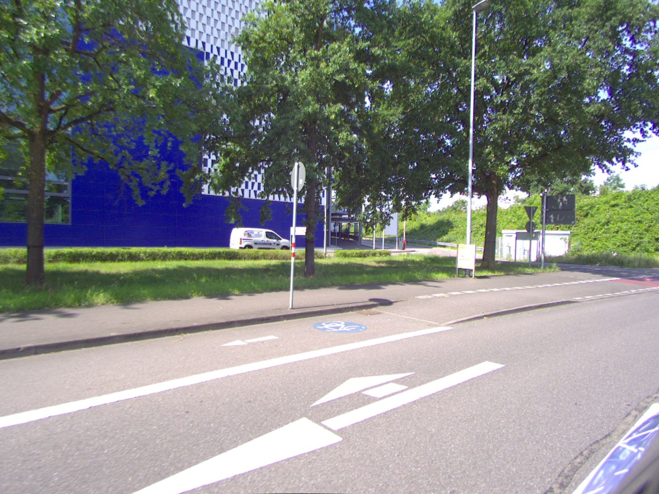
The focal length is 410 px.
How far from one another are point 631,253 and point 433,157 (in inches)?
856

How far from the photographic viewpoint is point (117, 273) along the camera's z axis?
1385 centimetres

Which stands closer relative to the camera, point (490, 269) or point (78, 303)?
point (78, 303)

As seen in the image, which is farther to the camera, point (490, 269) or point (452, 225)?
point (452, 225)

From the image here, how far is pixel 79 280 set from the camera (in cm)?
1237

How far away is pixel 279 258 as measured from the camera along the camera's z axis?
79.0ft

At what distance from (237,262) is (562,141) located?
16.4 m

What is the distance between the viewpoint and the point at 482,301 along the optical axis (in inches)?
405

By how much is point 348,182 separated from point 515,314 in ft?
42.4

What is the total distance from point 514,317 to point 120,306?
8.01 metres

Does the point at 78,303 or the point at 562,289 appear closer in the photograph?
the point at 78,303

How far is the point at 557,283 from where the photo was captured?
1558 centimetres

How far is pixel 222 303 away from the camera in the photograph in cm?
866

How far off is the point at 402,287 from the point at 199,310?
21.3 ft

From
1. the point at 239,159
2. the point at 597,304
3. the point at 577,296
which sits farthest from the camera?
the point at 239,159

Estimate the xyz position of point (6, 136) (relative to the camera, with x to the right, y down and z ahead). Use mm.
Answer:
(-9527, -3131, 11446)

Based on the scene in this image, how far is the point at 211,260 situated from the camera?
2051cm

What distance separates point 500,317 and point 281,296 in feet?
15.8

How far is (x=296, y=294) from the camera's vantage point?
1005 centimetres

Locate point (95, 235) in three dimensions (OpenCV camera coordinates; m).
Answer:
(-17.66, -0.83, 29.80)

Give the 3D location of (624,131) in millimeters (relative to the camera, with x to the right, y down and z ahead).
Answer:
(12991, -4934, 18922)

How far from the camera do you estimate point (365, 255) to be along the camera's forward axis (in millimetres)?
29572

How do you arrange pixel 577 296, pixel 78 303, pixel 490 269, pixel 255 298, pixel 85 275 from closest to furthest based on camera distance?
1. pixel 78 303
2. pixel 255 298
3. pixel 577 296
4. pixel 85 275
5. pixel 490 269
